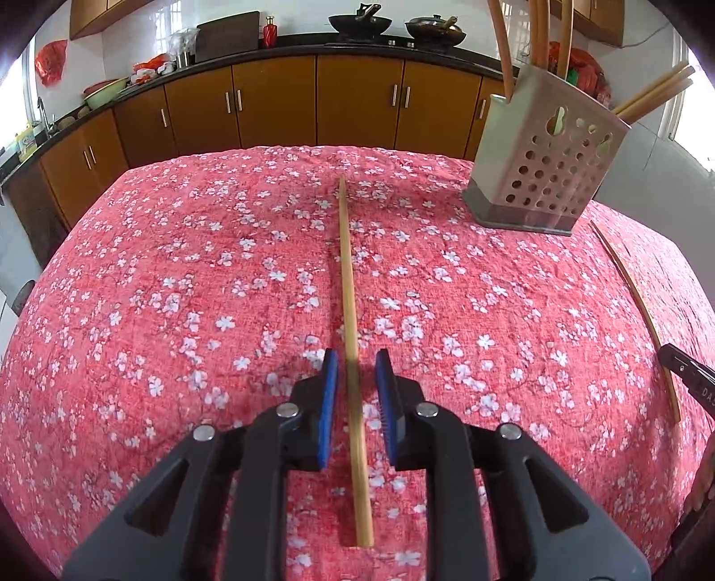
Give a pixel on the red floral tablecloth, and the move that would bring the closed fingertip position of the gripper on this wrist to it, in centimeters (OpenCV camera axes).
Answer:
[178,277], offset (-11.9, -4.4, 2.7)

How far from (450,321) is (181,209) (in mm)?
240

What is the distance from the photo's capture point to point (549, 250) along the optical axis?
20.4 centimetres

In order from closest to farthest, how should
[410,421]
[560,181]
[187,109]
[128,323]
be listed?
[410,421] < [128,323] < [560,181] < [187,109]

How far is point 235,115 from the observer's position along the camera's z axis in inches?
39.48

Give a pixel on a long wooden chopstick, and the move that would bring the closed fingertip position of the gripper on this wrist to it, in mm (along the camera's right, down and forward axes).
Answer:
(348, 277), offset (-4, -43, 34)

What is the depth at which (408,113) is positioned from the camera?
106.7cm

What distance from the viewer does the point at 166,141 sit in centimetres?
101.9

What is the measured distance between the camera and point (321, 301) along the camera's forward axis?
0.154m

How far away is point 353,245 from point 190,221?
0.141m

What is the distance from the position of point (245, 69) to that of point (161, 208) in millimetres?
1124

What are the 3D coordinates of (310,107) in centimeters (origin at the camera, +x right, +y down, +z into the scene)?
(-20.9, -83.1, 102.6)

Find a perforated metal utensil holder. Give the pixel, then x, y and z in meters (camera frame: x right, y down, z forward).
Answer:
[544, 166], at (0.149, -0.100, 0.164)

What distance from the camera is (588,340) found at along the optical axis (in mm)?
143

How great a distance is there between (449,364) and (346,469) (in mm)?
73

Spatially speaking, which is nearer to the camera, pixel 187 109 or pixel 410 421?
pixel 410 421

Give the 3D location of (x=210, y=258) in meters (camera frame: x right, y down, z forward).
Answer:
(-0.101, -0.023, 0.171)

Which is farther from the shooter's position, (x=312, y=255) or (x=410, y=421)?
(x=312, y=255)

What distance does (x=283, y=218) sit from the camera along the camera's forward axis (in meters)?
0.202

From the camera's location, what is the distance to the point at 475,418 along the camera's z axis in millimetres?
114
